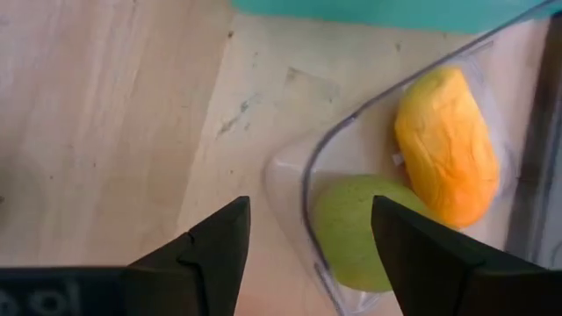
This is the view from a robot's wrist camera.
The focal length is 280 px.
Prompt: Which side of the green pear is the inner side, facing the yellow fruit located at (446,144), in the image, left or right?
Response: right

Prompt: Listing them right to left as the camera sees them, which should I name first, the green pear or the yellow fruit located at (446,144)?
Response: the yellow fruit

